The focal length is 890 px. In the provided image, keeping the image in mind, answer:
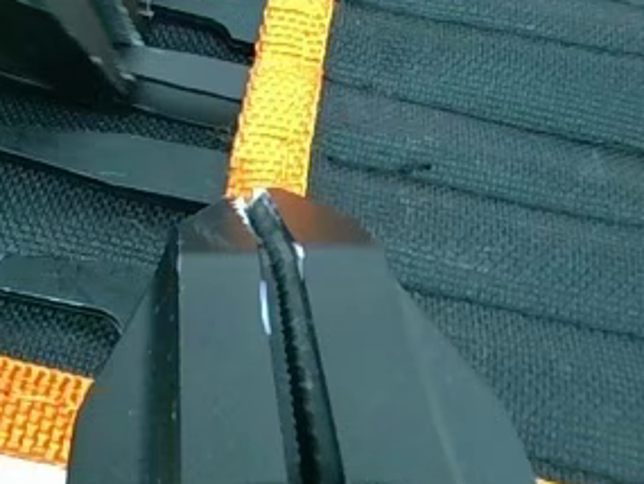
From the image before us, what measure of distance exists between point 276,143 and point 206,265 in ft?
0.162

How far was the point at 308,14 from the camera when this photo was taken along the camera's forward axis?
13.5 cm

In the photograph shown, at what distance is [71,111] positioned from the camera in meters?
0.121

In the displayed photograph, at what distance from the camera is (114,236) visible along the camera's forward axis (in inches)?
4.41

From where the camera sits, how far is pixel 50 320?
104mm

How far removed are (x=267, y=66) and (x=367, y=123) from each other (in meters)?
0.017

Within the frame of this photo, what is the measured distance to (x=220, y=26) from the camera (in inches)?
5.25

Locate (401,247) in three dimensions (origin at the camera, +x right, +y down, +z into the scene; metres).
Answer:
(0.010, 0.001, 0.116)

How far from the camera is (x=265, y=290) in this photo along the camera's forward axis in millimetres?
74

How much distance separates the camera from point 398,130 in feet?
0.410

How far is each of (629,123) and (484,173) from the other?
0.023m

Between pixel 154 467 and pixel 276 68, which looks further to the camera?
pixel 276 68

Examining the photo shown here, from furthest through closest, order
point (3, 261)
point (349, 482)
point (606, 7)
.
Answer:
point (606, 7)
point (3, 261)
point (349, 482)

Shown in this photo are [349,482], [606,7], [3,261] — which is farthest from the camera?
[606,7]

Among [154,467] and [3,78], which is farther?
[3,78]

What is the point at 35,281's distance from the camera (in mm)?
105

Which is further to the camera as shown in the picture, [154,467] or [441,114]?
[441,114]

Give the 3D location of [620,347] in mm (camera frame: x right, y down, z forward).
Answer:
(34, 12, 111)

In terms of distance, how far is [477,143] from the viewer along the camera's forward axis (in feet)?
0.411

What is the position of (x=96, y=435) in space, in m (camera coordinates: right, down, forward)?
(-0.016, 0.014, 0.063)

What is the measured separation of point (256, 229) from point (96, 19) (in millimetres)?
46

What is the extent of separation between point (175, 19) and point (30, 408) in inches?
2.53

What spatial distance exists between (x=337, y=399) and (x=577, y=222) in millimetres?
65
